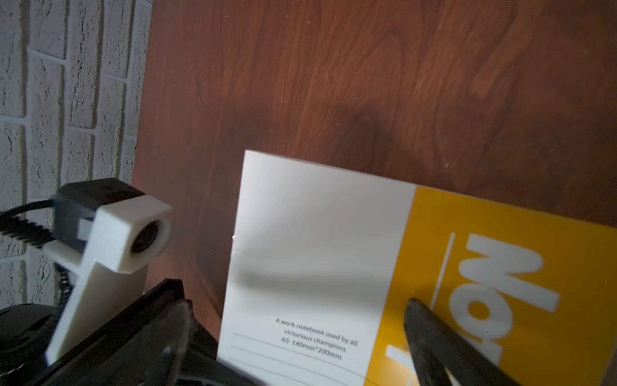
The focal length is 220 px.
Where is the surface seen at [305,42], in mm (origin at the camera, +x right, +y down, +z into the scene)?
(5, -92, 145)

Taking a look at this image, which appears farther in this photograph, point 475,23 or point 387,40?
point 387,40

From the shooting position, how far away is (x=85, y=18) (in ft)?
1.299

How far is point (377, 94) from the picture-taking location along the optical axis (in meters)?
0.112

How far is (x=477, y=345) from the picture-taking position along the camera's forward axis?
0.079 meters

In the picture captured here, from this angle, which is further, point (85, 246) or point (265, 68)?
point (265, 68)

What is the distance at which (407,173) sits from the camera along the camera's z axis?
0.331 feet

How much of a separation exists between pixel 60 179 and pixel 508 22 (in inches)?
26.34

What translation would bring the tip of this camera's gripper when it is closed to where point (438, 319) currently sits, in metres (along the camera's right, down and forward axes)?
(0.051, -0.006, -0.016)

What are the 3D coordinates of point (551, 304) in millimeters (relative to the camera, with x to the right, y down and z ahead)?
(79, 33, 67)

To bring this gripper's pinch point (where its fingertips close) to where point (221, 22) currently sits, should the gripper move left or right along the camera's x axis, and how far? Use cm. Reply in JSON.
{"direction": "left", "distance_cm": 7.8}

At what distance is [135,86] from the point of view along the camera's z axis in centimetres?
47.4

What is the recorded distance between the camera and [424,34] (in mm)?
98

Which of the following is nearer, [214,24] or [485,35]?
[485,35]

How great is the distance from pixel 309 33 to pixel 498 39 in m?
0.102

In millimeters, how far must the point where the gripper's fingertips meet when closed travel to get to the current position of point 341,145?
84

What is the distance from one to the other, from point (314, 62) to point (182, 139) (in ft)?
0.698

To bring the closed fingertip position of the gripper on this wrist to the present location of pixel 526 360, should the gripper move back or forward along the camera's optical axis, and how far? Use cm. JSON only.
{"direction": "back", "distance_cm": 2.4}

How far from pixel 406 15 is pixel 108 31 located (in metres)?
0.569

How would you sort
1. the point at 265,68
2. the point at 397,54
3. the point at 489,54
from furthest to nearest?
the point at 265,68 → the point at 397,54 → the point at 489,54

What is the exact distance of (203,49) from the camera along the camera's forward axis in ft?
0.806

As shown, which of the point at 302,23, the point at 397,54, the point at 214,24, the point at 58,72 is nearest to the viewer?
the point at 397,54

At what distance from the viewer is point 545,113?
0.240 ft

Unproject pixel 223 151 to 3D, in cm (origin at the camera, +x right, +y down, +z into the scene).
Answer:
(-7.3, -3.4, 21.2)

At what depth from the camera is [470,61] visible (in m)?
0.087

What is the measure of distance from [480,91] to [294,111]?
10.0 cm

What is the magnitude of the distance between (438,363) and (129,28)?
2.125ft
